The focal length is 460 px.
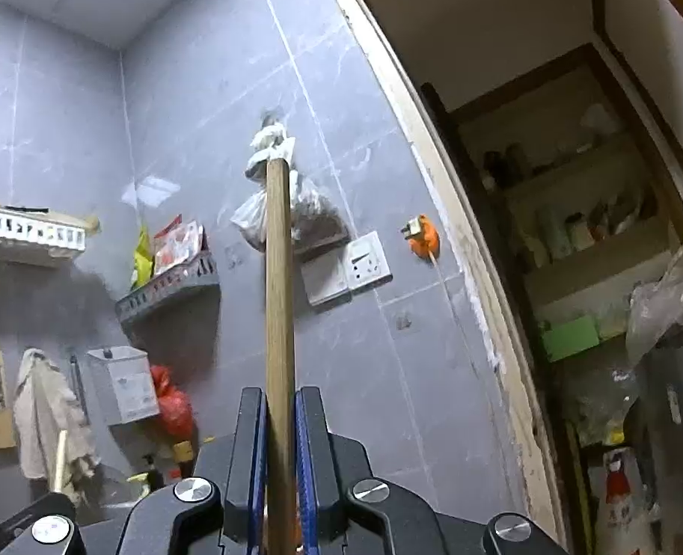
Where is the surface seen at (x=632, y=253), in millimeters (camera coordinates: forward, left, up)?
(1705, -1270, 105)

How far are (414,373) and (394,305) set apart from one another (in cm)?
12.3

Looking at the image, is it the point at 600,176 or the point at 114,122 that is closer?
the point at 114,122

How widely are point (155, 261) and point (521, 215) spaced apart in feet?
5.194

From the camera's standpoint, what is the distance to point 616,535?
123.8 centimetres

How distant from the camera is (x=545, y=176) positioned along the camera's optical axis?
6.185ft

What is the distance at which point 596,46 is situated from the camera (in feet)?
5.509

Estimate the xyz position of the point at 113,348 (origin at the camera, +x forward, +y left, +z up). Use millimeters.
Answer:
(889, 483, -154)

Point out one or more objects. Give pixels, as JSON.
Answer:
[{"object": "darker brown chopstick", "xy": [278, 268]}]

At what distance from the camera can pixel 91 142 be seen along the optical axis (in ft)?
3.630

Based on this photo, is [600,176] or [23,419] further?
[600,176]

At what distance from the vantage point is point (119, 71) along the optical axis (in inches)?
51.68

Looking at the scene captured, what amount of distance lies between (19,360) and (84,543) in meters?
0.893

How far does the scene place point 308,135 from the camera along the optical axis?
928mm

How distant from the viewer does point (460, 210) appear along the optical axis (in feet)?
2.550

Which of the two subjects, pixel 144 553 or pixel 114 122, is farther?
pixel 114 122

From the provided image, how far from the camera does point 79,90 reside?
1.126 m

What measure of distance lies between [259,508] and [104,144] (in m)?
1.324
